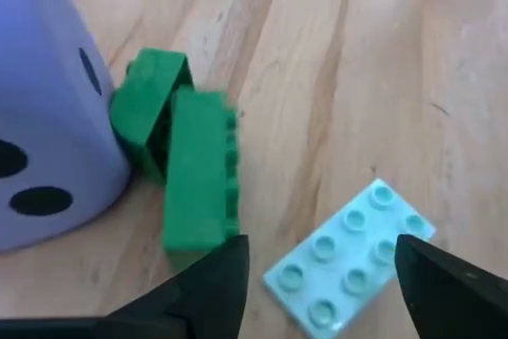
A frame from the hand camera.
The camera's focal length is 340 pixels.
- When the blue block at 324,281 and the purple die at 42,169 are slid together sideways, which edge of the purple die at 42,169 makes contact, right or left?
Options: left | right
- right
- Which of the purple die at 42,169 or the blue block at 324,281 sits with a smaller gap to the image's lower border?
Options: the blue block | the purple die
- the blue block
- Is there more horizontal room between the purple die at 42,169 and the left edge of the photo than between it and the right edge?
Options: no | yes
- no
